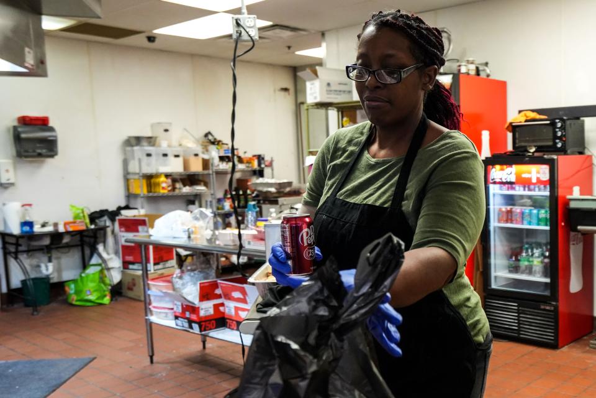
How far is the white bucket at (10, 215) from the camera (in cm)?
646.5
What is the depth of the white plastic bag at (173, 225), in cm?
459.4
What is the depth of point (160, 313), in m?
4.555
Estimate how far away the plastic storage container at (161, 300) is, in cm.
455.5
